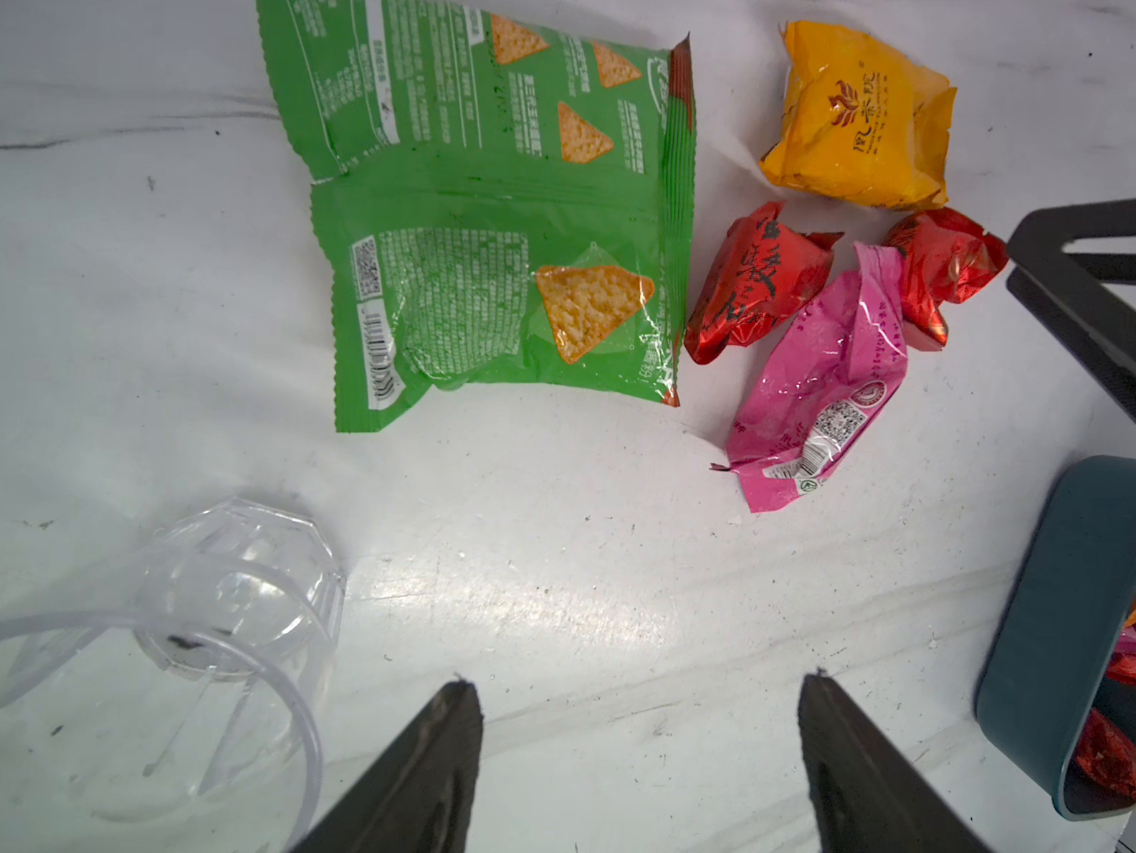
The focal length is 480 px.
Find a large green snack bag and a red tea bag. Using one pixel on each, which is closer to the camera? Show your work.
Large green snack bag: pixel (494, 143), depth ≈ 14.3 cm
Red tea bag: pixel (770, 268), depth ≈ 18.6 cm
Comparison: 14.3 < 18.6
Closer: large green snack bag
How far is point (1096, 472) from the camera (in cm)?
33.6
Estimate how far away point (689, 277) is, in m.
0.22
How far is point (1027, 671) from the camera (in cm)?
33.5
